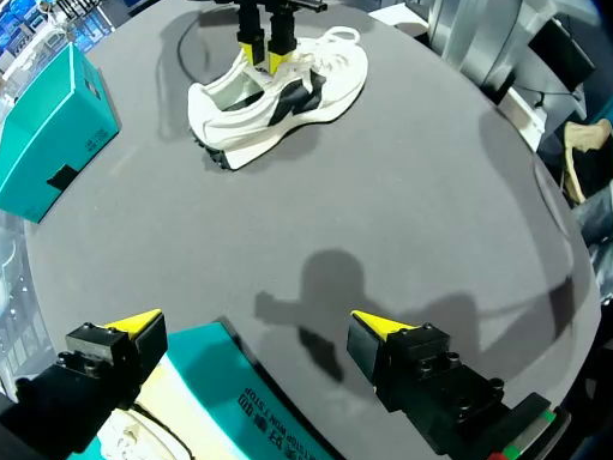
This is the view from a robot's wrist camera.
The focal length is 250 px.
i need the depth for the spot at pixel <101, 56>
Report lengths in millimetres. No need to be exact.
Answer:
Maybe 452 mm.
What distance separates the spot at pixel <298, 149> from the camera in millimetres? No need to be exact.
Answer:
That's 337 mm.
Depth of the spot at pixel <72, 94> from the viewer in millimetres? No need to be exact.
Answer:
It's 224 mm away.
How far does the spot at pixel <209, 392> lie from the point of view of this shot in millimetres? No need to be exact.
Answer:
I'd estimate 158 mm.
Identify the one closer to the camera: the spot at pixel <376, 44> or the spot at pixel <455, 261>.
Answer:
I'd say the spot at pixel <455, 261>.
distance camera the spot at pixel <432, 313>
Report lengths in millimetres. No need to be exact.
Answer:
It's roughly 282 mm from the lens.
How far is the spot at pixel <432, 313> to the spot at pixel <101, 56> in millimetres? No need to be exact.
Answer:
Straight line: 1032 mm.
